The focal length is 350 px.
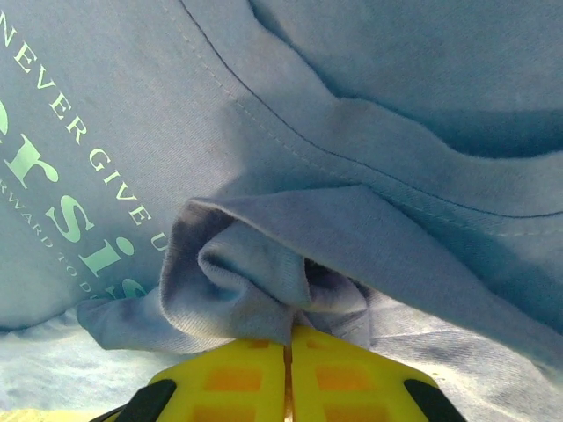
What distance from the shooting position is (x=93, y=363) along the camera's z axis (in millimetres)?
244

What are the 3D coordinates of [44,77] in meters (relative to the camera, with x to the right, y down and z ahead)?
(-0.093, -0.053, 0.132)

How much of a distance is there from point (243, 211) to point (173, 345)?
0.270 feet

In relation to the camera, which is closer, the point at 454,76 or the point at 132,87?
the point at 454,76

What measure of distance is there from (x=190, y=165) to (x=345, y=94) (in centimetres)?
6.1

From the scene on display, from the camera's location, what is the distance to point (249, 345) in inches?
3.06

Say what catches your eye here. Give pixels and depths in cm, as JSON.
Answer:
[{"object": "white lettering", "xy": [66, 202], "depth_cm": 16.7}]

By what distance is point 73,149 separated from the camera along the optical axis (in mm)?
145

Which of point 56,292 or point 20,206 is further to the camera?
point 56,292

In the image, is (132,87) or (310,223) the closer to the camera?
(310,223)

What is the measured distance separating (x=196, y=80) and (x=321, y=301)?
0.247 feet

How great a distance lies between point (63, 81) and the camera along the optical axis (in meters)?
0.13

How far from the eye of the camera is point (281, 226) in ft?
0.26

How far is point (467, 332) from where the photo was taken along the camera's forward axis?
102mm

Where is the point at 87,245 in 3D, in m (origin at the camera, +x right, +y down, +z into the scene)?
(-0.101, 0.016, 0.176)

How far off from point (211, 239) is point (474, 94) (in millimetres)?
70

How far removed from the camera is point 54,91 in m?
0.13

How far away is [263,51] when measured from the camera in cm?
9.2
